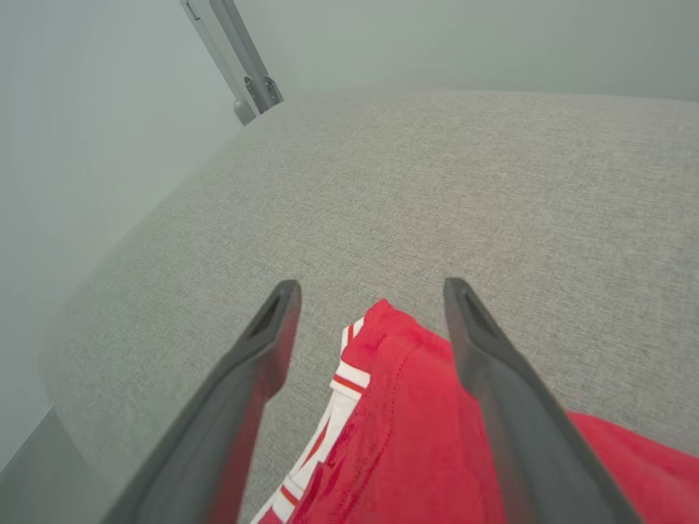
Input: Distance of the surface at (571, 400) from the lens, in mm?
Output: 170 millimeters
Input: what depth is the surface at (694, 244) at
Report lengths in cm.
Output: 19.3 centimeters
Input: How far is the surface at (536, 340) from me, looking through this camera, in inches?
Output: 7.5 inches
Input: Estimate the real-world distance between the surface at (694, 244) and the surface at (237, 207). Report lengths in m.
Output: 0.363 meters
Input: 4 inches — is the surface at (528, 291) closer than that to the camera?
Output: No
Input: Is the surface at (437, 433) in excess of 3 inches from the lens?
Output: Yes
